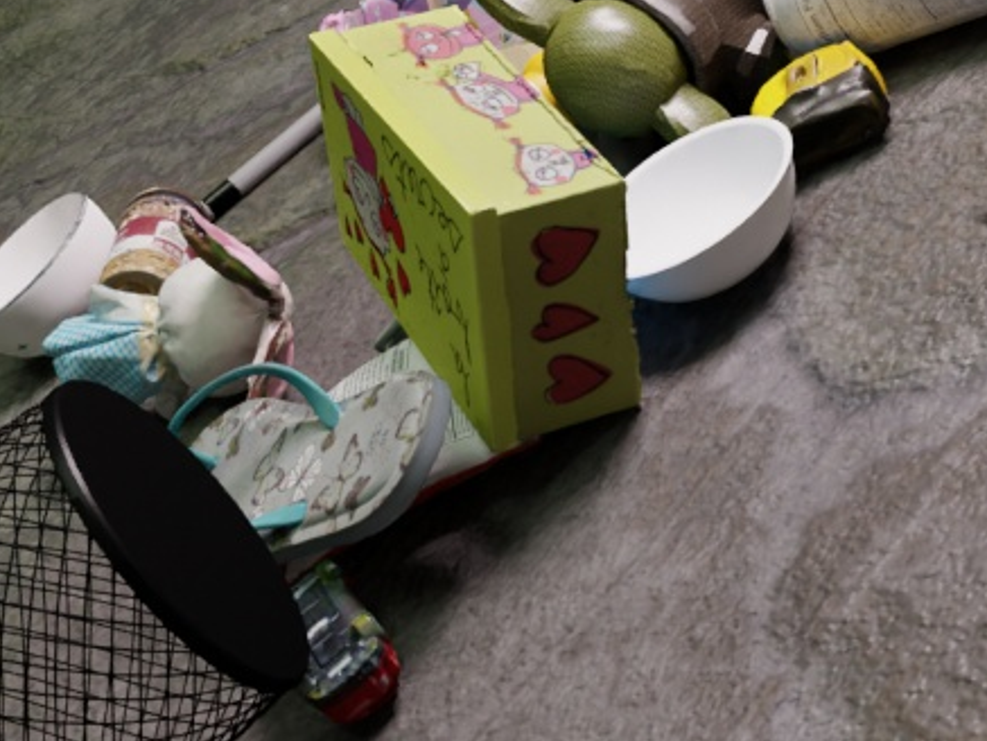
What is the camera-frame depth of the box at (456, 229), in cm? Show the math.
Edge pixels: (444, 9), (526, 445)
Real size parallel to the image plane ≈ 20.2 cm
Apparent size = √((526 - 444)² + (445 - 9)²) = 444 px
Focal length ≈ 2070 px
Depth = focal length · real size / apparent size = 2070 · 20.2 / 444 = 94.2 cm
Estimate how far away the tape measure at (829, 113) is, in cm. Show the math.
Edge pixels: (750, 114), (870, 57)
Real size parallel to the image plane ≈ 6.4 cm
Apparent size = √((870 - 750)² + (114 - 57)²) = 133 px
Depth = focal length · real size / apparent size = 2070 · 6.4 / 133 = 99.6 cm
